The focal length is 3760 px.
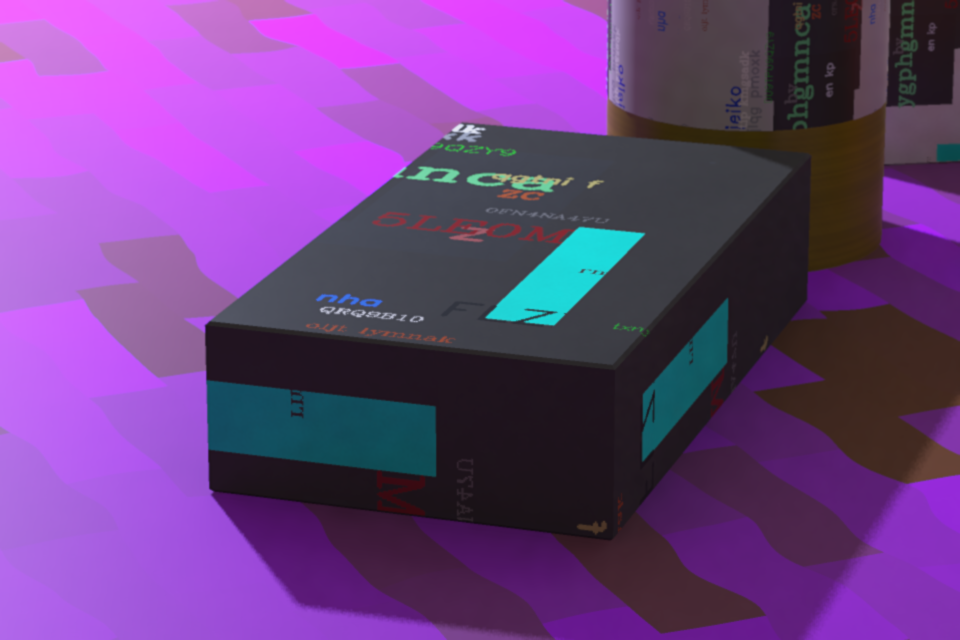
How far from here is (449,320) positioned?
83.7 cm

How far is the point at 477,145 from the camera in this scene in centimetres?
97.2

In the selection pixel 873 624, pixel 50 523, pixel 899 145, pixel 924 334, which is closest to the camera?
pixel 873 624

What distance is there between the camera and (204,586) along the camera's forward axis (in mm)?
797

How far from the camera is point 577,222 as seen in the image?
2.977 feet

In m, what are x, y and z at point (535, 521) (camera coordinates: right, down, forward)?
(0.012, 0.044, 0.825)

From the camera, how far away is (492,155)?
3.159 ft

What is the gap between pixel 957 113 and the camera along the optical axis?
1096mm

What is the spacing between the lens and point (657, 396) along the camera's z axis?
2.768 ft

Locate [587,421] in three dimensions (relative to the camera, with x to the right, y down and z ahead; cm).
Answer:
(2.3, 2.2, 81.3)

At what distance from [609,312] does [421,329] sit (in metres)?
0.044

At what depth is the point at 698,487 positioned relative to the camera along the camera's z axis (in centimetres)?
85.2

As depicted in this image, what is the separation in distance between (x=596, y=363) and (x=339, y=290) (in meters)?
0.076

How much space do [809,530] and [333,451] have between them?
4.21 inches

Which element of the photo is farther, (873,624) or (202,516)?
(202,516)

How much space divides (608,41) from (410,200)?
0.113m

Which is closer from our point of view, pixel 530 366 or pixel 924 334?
pixel 530 366
